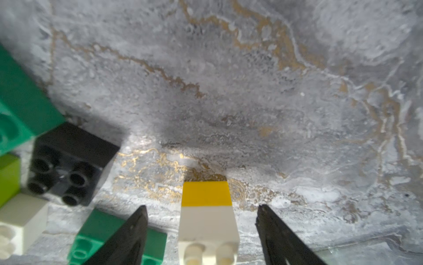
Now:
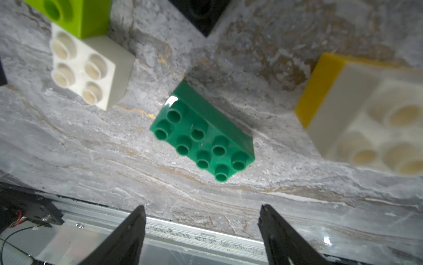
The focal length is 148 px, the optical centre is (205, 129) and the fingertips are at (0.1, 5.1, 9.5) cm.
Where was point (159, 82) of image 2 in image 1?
[75, 213]
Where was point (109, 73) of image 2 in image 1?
[18, 234]
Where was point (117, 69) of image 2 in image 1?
[26, 227]
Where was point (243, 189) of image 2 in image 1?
out of view
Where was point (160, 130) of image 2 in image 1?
[79, 251]
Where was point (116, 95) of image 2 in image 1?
[36, 231]
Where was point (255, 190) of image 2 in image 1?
out of view
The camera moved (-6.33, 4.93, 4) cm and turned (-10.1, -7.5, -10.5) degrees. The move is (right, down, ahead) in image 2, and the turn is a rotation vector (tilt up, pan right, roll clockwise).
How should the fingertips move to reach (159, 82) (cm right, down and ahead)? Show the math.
In image 1: (75, 213)
Lens distortion: small, but non-square pixels can throw off triangulation
Estimated depth ≈ 9.7 cm
Right of the camera ≈ -3.0 cm
Down from the camera ≈ -2.8 cm
From the fingertips = (right, down, depth) − fingertips = (-3.0, -2.8, 9.7) − (0.1, 5.1, 9.5) = (-3.1, -7.9, 0.2) cm
Would closing now pinch that exact spot? no
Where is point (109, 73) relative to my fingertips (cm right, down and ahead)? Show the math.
In image 1: (18, 234)
Lens distortion: small, but non-square pixels can throw off triangulation
Estimated depth ≈ 7.8 cm
Right of the camera ≈ -5.0 cm
Down from the camera ≈ -2.7 cm
From the fingertips = (right, down, depth) − fingertips = (-5.0, -2.7, 7.8) − (0.1, 5.1, 9.5) = (-5.1, -7.8, -1.7) cm
Would closing now pinch that exact spot? no
